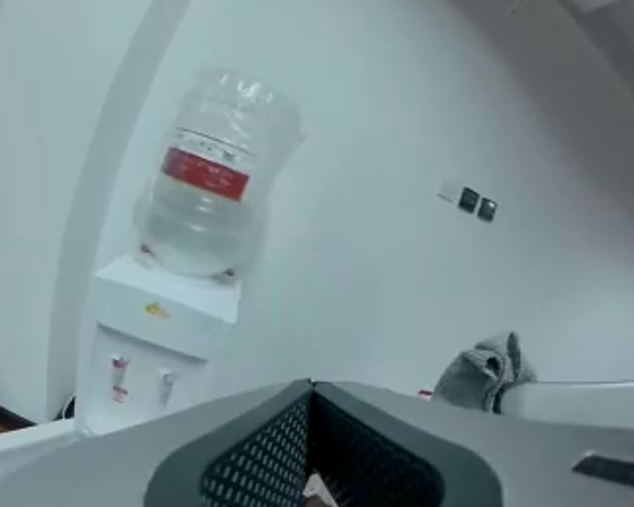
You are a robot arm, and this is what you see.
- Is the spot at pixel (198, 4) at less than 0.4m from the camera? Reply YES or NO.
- NO
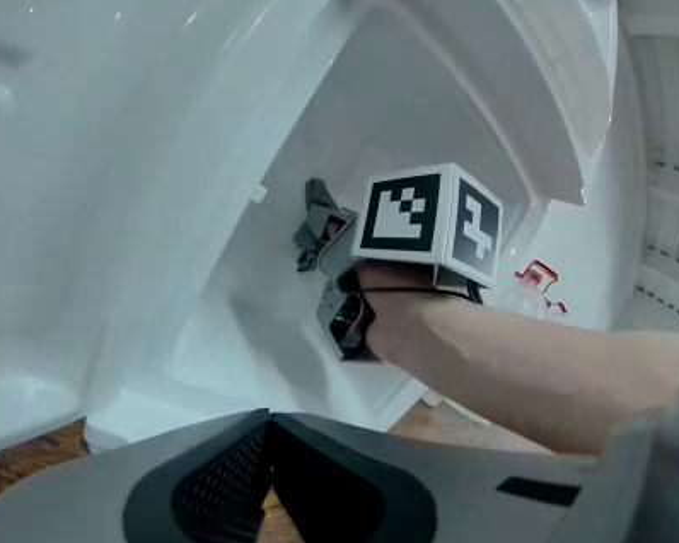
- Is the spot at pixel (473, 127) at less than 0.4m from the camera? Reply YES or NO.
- YES
